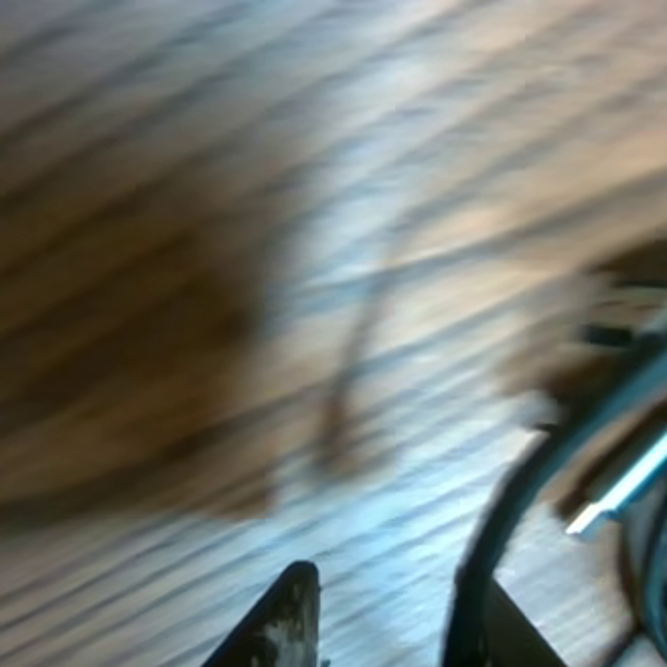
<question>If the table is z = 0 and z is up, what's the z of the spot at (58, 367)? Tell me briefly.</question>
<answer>Its height is 0.0 cm.</answer>
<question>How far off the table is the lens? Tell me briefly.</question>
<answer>It's 9.4 cm up.</answer>
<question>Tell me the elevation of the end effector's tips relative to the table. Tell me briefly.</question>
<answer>I'd estimate 2.0 cm.</answer>
